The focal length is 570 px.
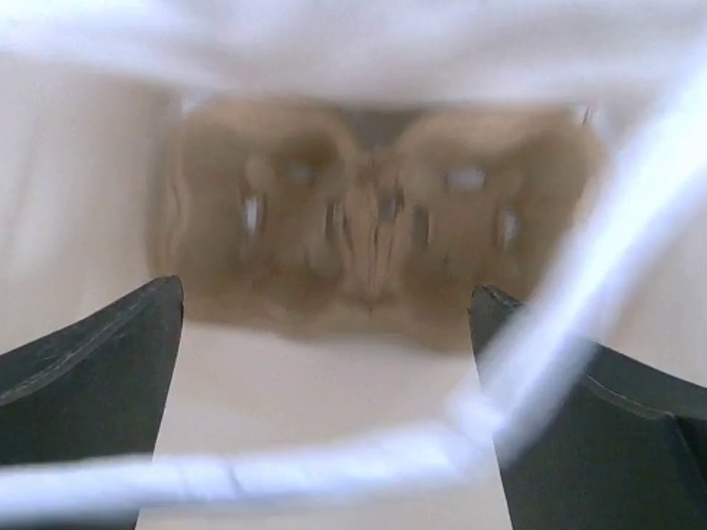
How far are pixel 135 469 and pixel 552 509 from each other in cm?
8.2

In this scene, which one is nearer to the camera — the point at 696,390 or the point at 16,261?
the point at 696,390

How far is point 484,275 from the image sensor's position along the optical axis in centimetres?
26.3

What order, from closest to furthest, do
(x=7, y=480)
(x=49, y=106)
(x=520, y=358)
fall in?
(x=7, y=480) < (x=520, y=358) < (x=49, y=106)

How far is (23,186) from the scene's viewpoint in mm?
314

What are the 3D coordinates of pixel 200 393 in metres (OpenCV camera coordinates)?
(-0.089, 0.074, 0.332)

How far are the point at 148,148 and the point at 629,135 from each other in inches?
9.88

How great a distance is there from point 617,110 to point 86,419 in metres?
0.276

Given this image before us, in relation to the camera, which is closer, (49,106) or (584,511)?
(584,511)

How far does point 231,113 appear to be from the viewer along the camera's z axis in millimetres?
262

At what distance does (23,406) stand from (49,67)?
11.02 inches

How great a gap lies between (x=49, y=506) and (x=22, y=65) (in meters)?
0.290

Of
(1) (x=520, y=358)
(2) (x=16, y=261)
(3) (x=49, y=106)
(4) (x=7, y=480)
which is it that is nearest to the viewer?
(4) (x=7, y=480)

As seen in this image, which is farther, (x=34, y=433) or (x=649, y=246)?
(x=649, y=246)

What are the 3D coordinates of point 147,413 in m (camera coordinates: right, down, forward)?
(-0.046, 0.033, 0.126)

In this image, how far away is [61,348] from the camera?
95mm

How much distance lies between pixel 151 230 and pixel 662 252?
0.278m

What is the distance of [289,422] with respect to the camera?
0.334 metres

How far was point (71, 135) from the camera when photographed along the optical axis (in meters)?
0.304

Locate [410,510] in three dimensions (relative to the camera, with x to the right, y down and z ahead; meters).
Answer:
(0.033, 0.144, 0.343)

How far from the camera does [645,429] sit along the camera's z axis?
70 mm

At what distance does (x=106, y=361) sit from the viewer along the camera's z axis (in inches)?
4.00

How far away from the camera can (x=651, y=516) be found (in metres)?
0.071
